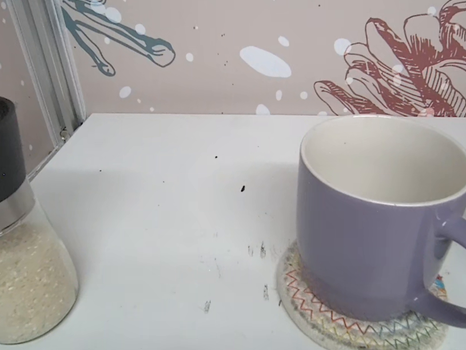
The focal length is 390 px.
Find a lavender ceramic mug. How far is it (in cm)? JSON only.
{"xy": [385, 175], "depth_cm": 24.6}
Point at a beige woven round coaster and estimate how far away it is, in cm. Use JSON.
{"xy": [397, 341], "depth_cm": 21.7}
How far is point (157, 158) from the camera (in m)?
0.402
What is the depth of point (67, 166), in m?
0.401
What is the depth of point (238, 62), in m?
0.476
